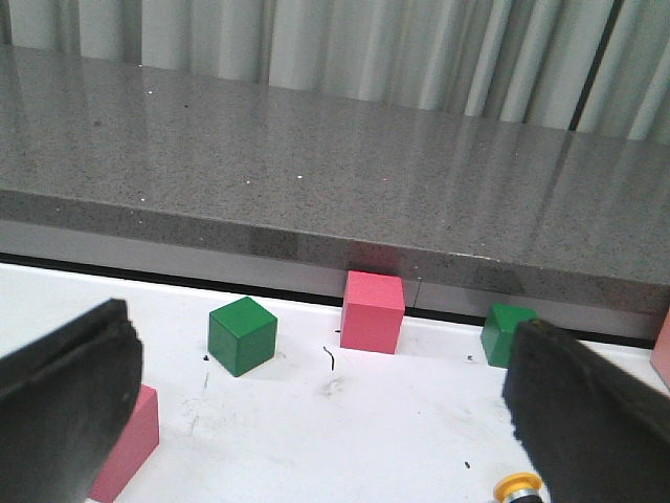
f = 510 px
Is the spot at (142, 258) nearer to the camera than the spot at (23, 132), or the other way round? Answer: spot at (142, 258)
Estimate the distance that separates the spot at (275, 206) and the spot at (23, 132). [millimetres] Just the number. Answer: 381
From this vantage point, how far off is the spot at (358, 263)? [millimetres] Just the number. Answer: 581
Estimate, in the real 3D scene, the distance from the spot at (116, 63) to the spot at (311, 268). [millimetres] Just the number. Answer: 791
